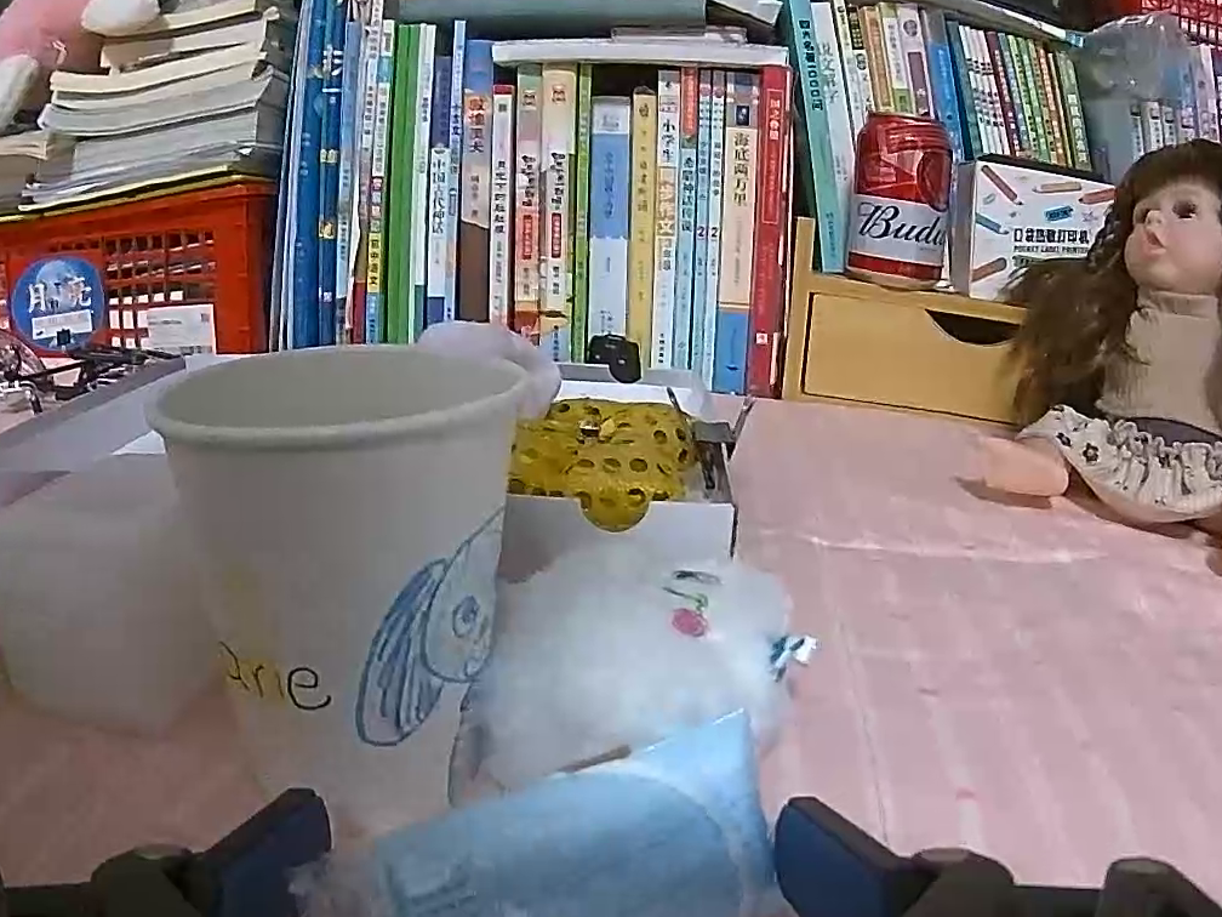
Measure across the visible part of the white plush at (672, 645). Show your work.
Real size ≈ 6.7 cm
Opposite edges: (479, 679), (787, 625)
Size in pixels = √((787 - 479)² + (679 - 625)²) = 313 px
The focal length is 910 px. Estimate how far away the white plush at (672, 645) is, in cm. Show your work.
Distance = focal length · real size / size in pixels = 910 · 6.7 / 313 = 19.5 cm
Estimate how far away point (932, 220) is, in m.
0.52
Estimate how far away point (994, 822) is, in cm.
19.1
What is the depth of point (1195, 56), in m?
0.45
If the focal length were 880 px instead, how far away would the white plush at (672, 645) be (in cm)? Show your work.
Distance = focal length · real size / size in pixels = 880 · 6.7 / 313 = 18.8 cm
